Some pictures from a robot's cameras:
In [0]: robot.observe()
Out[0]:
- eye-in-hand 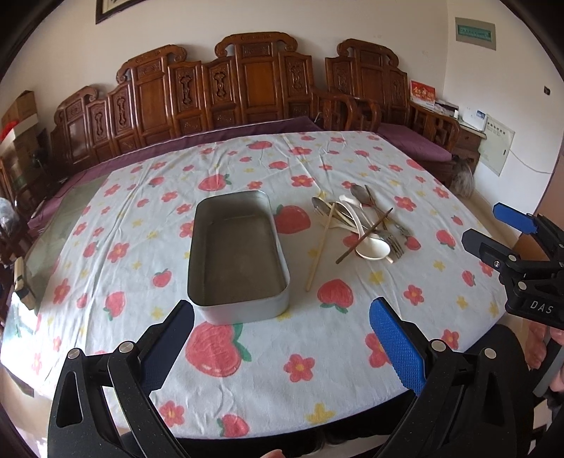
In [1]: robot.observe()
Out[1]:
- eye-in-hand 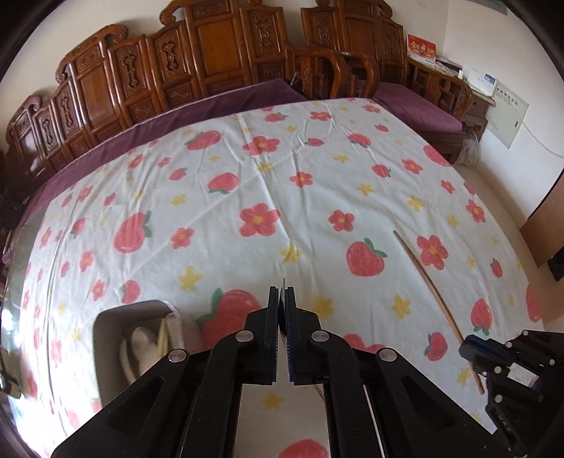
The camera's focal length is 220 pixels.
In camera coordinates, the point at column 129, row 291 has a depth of 234 millimetres.
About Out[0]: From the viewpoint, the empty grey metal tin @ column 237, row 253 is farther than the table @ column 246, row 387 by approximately 137 millimetres.
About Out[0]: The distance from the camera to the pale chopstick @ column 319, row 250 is 337 millimetres.
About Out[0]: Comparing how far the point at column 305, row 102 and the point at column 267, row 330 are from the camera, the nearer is the point at column 267, row 330.
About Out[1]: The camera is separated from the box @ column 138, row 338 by 185 millimetres.
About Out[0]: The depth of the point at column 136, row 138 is 1090 millimetres.
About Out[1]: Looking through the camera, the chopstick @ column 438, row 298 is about 209 millimetres away.
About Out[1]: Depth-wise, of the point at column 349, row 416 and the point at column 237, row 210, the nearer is the point at column 349, row 416.
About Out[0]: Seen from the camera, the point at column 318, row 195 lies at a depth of 444 millimetres.
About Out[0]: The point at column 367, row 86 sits 1166 millimetres from the camera.
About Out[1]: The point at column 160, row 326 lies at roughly 205 millimetres from the camera.
